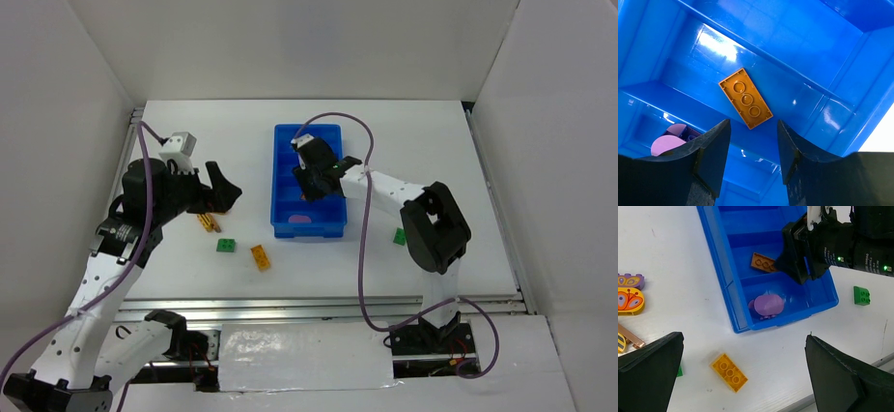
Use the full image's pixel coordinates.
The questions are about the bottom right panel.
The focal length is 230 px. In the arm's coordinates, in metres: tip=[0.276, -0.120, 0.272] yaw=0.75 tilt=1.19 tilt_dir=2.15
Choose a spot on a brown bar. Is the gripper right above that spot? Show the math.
Brown bar: pixel (625, 334)
Going straight down, the gripper lands at: (688, 361)
Offset right in the image ≈ -0.095 m
Offset up in the image ≈ 0.033 m
Image right, in the arm's axes = (cos(yaw), sin(yaw)) = (cos(0.75), sin(0.75)) = (0.732, 0.682)
Image up, in the arm's axes = (-sin(yaw), cos(yaw)) = (-0.682, 0.732)
Move = offset right × image right + offset up × image up = -0.095 × (0.732, 0.682) + 0.033 × (-0.682, 0.732) = (-0.092, -0.041) m
Goal = tip + move = (0.276, -0.120) + (-0.092, -0.041) = (0.184, -0.161) m
Length of the move = √((-0.092)² + (-0.041)²) = 0.101 m
Lined up (within 0.02 m)? 0.101 ≥ 0.02, so no
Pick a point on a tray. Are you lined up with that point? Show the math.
Tray: pixel (763, 283)
Going straight down, the gripper lands at: (688, 361)
Offset right in the image ≈ 0.137 m
Offset up in the image ≈ 0.161 m
Image right, in the arm's axes = (cos(yaw), sin(yaw)) = (cos(0.75), sin(0.75)) = (0.732, 0.682)
Image up, in the arm's axes = (-sin(yaw), cos(yaw)) = (-0.682, 0.732)
Move = offset right × image right + offset up × image up = 0.137 × (0.732, 0.682) + 0.161 × (-0.682, 0.732) = (-0.010, 0.211) m
Goal = tip + move = (0.276, -0.120) + (-0.010, 0.211) = (0.266, 0.091) m
Length of the move = √((-0.010)² + 0.211²) = 0.211 m
Lined up (within 0.02 m)? 0.211 ≥ 0.02, so no
